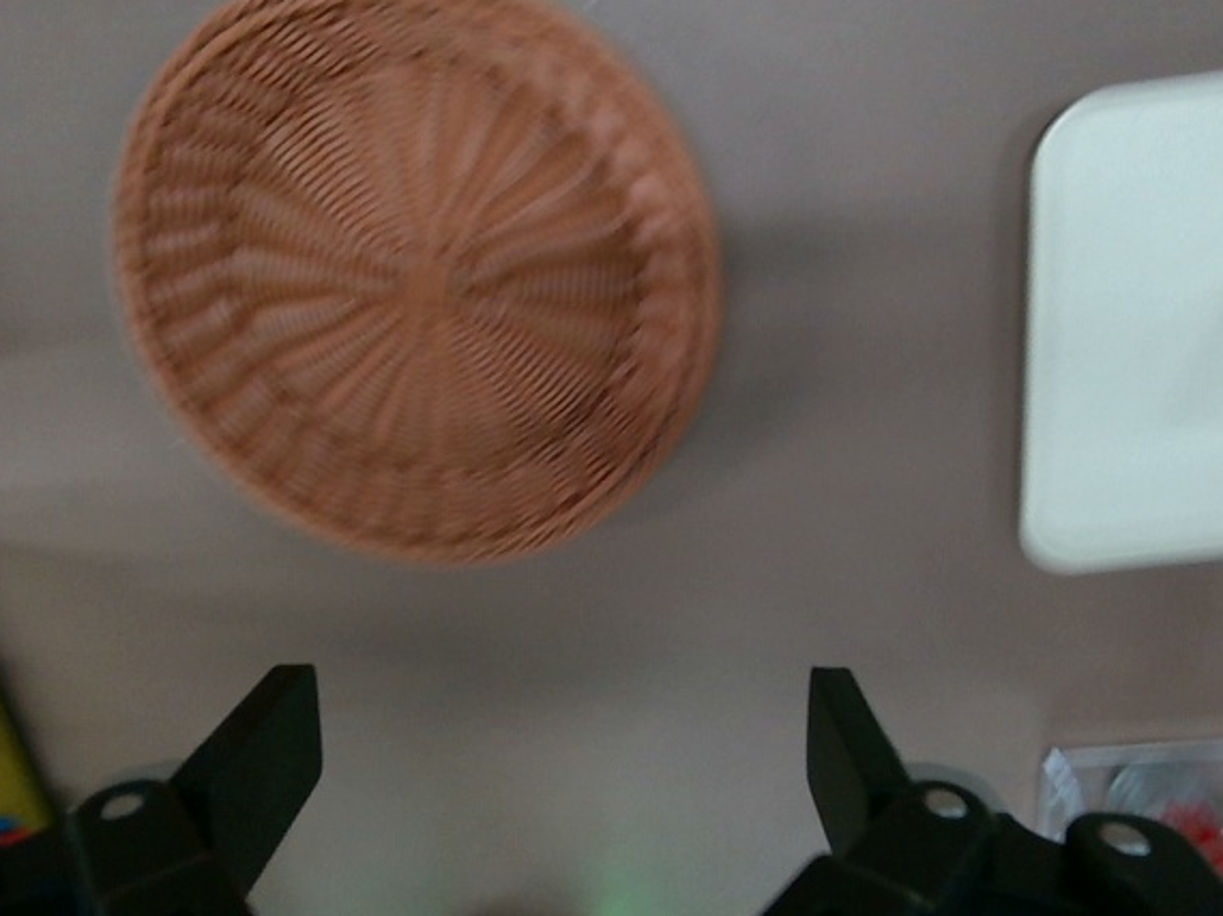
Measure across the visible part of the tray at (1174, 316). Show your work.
Physical size ≈ 27.7 cm
Edge pixels: (1166, 80), (1166, 565)
Apparent size = 565 − 80 = 485 px
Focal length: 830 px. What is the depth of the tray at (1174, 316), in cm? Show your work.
Distance from the camera = focal length × physical size / apparent size = 830 × 27.7 / 485 = 47.4 cm
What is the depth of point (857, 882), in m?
0.083
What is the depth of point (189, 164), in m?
0.397
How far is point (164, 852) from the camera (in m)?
0.094
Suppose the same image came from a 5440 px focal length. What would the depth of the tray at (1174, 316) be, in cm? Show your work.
Distance from the camera = focal length × physical size / apparent size = 5440 × 27.7 / 485 = 310.7 cm
